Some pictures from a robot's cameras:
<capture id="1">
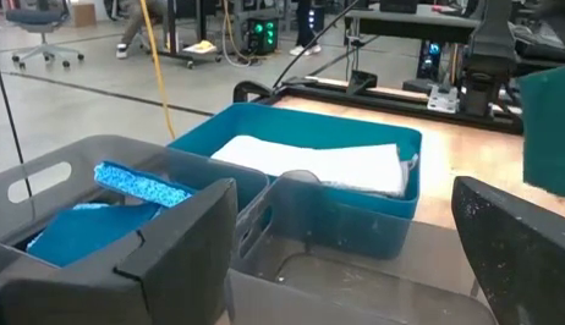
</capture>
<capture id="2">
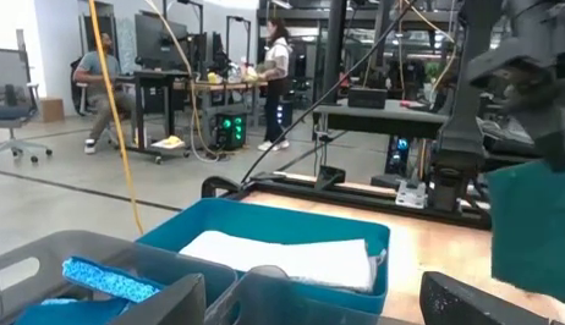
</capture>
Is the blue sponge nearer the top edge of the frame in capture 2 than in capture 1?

No.

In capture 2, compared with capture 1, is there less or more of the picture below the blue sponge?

Less.

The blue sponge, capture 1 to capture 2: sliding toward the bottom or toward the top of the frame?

Toward the bottom.

